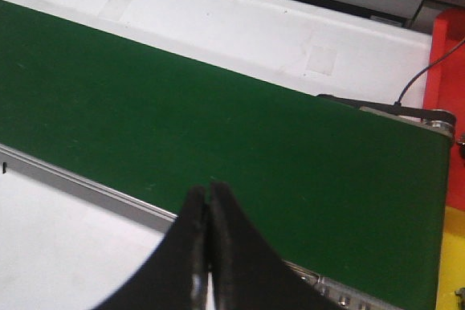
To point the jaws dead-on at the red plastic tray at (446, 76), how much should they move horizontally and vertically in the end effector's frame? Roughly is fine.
Go 27 centimetres to the right and 5 centimetres down.
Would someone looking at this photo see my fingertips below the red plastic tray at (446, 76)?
Yes.
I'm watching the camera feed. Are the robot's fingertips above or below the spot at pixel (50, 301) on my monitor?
In the picture, the robot's fingertips are above the spot at pixel (50, 301).
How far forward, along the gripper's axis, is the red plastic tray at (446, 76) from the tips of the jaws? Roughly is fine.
34 centimetres or so.
